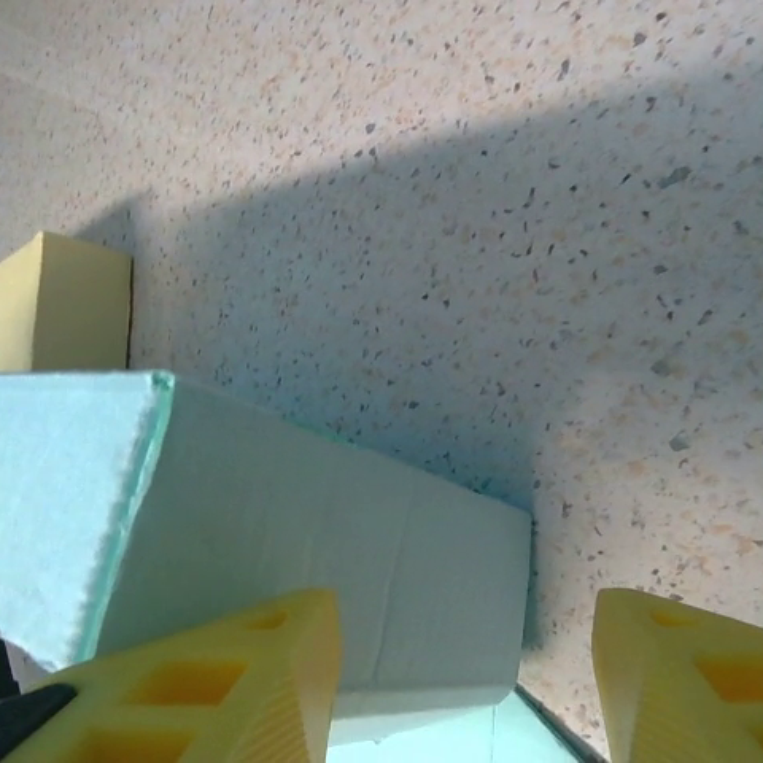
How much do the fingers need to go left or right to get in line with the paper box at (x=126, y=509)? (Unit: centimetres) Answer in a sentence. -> The lateral shift required before the jaws line up with the paper box at (x=126, y=509) is 4.2 centimetres left.
